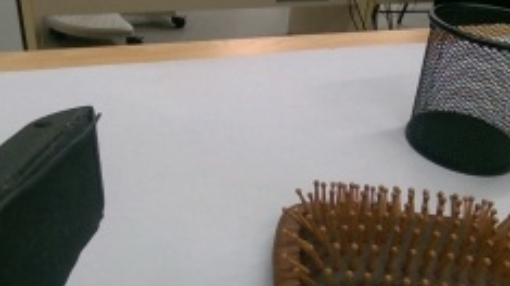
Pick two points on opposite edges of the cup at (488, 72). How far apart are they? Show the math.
True size ≈ 12.4 cm
Opposite edges: (463, 172), (505, 8)
Apparent size = √((505 - 463)² + (172 - 8)²) = 169 px
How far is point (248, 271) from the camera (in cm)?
23.3
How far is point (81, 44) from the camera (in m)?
1.95
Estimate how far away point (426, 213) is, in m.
0.24
